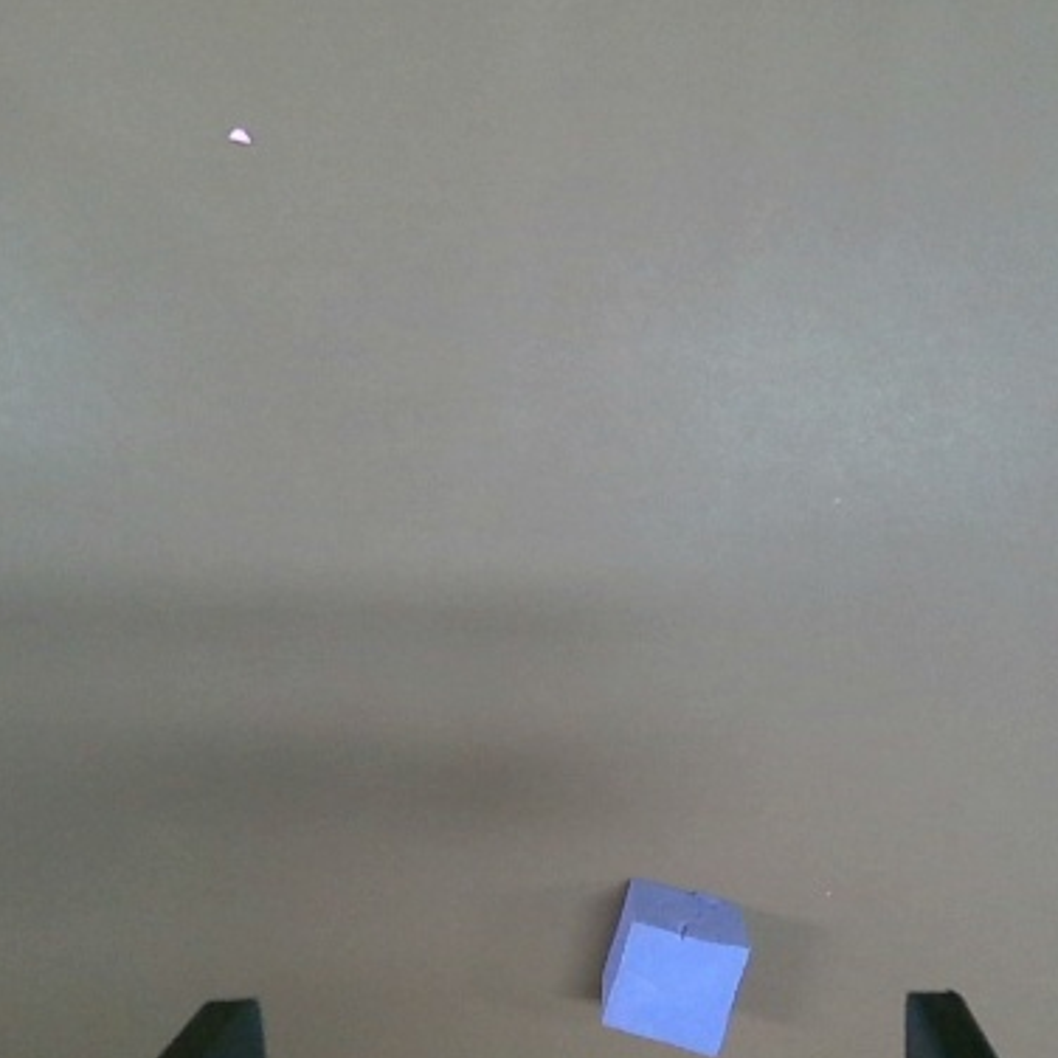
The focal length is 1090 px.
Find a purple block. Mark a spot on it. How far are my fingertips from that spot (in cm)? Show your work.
Where the fingertips would meet: pixel (587, 1008), depth ≈ 16.4 cm
Purple block: pixel (682, 946), depth ≈ 54.3 cm
Ahead = object depth - fingertip depth = 54.3 - 16.4 = 37.9 cm
Right of the fingertips ≈ 2.2 cm
Down from the fingertips ≈ 10.7 cm
Distance = √(ahead² + right² + down²) = √(37.9² + 2.2² + 10.7²) = 39.4 cm
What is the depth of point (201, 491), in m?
0.572
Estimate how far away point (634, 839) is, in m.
0.595
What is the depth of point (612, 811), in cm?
59.3
